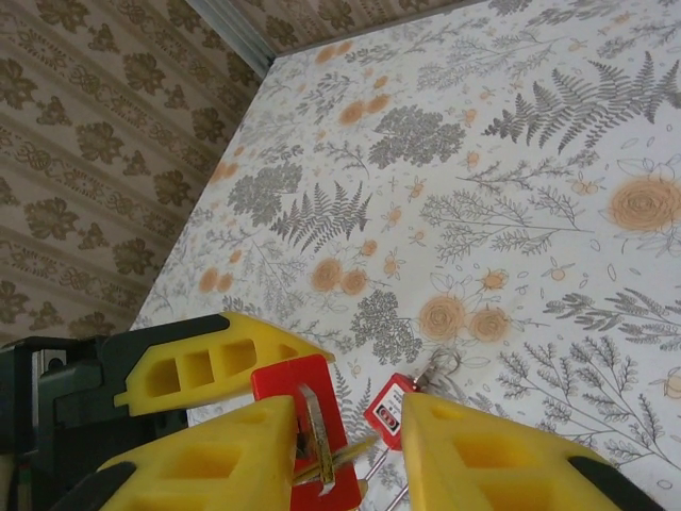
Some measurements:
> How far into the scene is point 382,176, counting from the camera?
19 inches
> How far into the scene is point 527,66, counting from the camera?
17 inches
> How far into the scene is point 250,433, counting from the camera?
3 inches
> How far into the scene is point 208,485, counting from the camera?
2 inches
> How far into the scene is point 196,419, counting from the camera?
19 inches
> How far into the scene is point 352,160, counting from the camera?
20 inches
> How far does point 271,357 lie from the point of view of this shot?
5 inches
